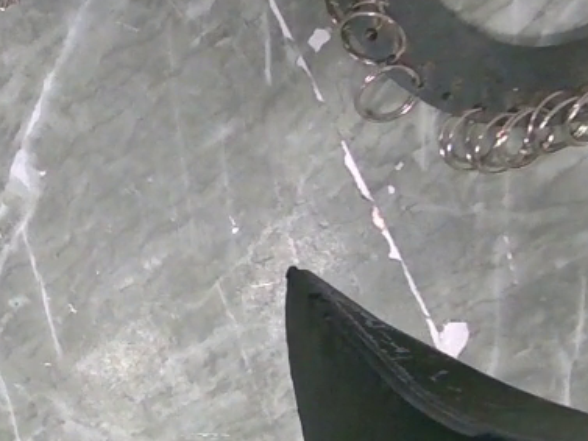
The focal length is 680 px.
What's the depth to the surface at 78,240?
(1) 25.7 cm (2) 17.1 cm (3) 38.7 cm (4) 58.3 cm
1
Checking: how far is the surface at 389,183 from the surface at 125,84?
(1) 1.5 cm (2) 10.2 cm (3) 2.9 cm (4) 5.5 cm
2
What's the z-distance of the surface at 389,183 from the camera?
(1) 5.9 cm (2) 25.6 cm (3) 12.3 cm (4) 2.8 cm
2
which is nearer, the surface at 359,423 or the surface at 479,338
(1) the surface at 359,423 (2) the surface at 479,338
1
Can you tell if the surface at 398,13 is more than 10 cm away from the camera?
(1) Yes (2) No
1
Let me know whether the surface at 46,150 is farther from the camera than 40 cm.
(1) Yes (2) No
2
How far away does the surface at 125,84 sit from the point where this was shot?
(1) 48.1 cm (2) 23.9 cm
2
